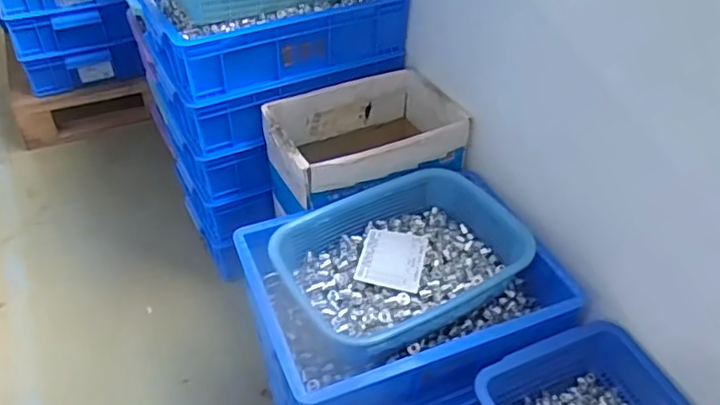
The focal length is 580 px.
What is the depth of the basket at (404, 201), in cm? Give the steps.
Endpoints: (301, 311), (504, 206)
Actual size ≈ 33.2 cm
Size in the image = √((504 - 301)² + (311 - 206)²) = 229 px
Distance from the camera = focal length × actual size / size in the image = 580 × 33.2 / 229 = 84.1 cm
